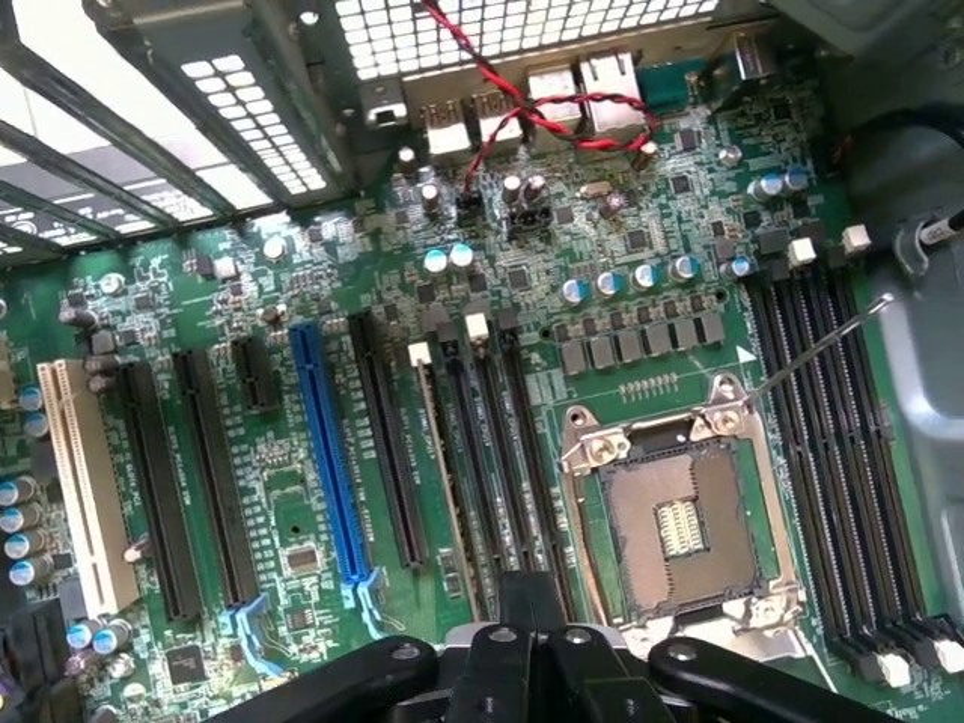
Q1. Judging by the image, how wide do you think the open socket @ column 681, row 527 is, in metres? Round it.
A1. 0.05 metres

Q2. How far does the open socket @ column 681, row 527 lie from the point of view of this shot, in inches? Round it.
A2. 8 inches

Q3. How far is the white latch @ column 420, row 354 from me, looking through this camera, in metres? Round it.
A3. 0.19 metres

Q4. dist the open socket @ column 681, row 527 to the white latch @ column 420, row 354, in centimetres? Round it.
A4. 11 centimetres

